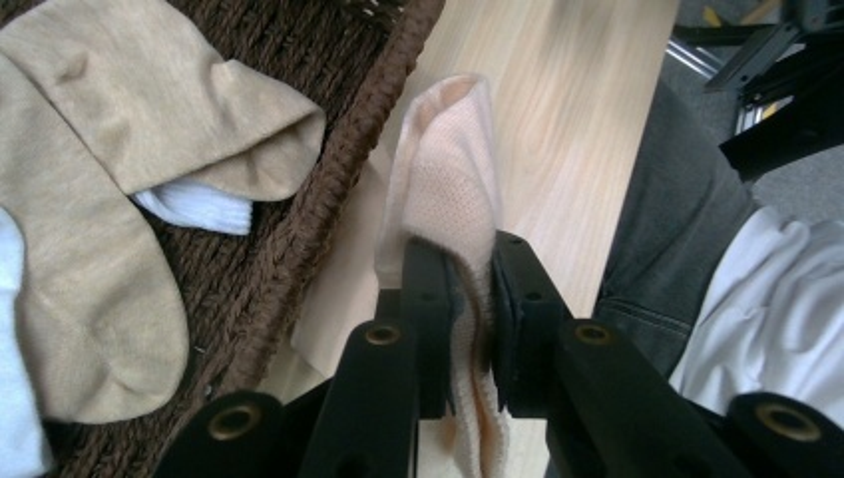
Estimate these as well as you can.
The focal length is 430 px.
(1) For someone facing the lens head-on, which arm, left or right, would have to reach across their body to touch the beige cloth @ (130, 110)?
Solution: Left
(2) If someone blew on the white sock @ (188, 204) from the side facing the middle of the photo, which way would it drift in the image, left or right?
Solution: Left
(3) With col = int(2 * x / width), which index would the white sock @ (188, 204) get, column 1 or column 0?
Solution: Column 0
